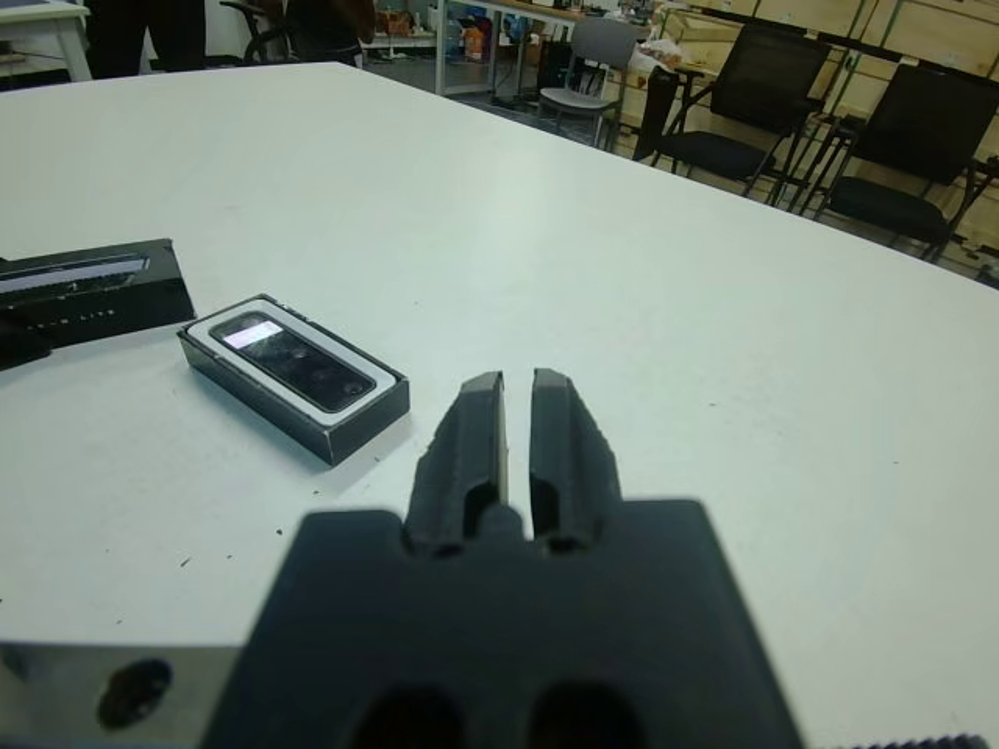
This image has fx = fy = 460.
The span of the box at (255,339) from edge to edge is 5.3 centimetres.
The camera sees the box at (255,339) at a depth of 22.8 centimetres.
